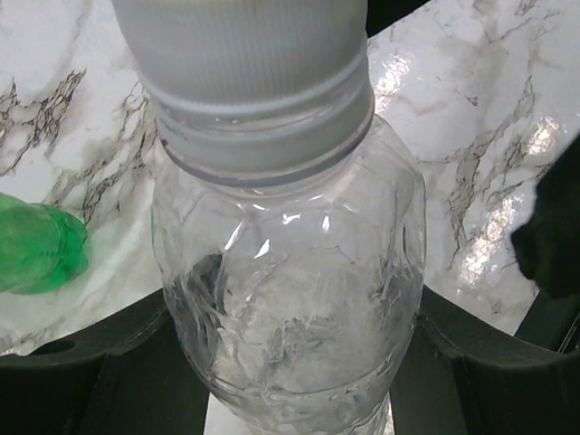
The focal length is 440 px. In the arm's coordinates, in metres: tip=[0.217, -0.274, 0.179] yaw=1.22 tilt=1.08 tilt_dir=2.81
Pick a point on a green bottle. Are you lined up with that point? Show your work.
Green bottle: at (20, 248)
Spot straight below the gripper: (301, 265)
Error right in the picture ~ -0.164 m
Error up in the picture ~ 0.017 m
Picture right, in the arm's axes = (cos(yaw), sin(yaw)) = (cos(1.22), sin(1.22)) = (0.344, 0.939)
Picture up, in the arm's axes = (-sin(yaw), cos(yaw)) = (-0.939, 0.344)
Move = error right * picture right + error up * picture up = -0.164 * (0.344, 0.939) + 0.017 * (-0.939, 0.344) = (-0.072, -0.148) m
New position = tip + move = (0.217, -0.274) + (-0.072, -0.148) = (0.145, -0.422) m
Length of the move = sqrt((-0.072)**2 + (-0.148)**2) = 0.165 m
Lined up (within 0.02 m)? 0.165 >= 0.02, so no
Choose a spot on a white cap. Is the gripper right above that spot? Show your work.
White cap: at (244, 26)
Spot straight below the gripper: (301, 265)
Error right in the picture ~ 0.000 m
Error up in the picture ~ 0.023 m
Picture right, in the arm's axes = (cos(yaw), sin(yaw)) = (cos(1.22), sin(1.22)) = (0.344, 0.939)
Picture up, in the arm's axes = (-sin(yaw), cos(yaw)) = (-0.939, 0.344)
Move = error right * picture right + error up * picture up = 0.000 * (0.344, 0.939) + 0.023 * (-0.939, 0.344) = (-0.022, 0.008) m
New position = tip + move = (0.217, -0.274) + (-0.022, 0.008) = (0.195, -0.266) m
Length of the move = sqrt((-0.022)**2 + 0.008**2) = 0.023 m
Lined up (within 0.02 m)? 0.023 >= 0.02, so no
